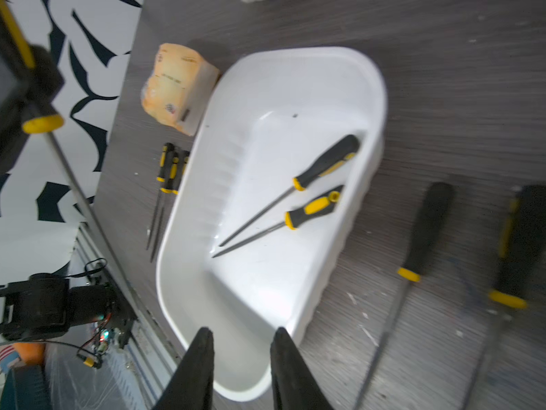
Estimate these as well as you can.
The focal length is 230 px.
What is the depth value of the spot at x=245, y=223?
About 0.253 metres from the camera.
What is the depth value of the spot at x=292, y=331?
About 0.140 metres from the camera.
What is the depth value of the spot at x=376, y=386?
About 0.173 metres from the camera.
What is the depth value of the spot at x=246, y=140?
About 0.261 metres from the camera.
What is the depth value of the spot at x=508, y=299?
About 0.137 metres from the camera.
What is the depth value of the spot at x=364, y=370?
About 0.177 metres from the camera.
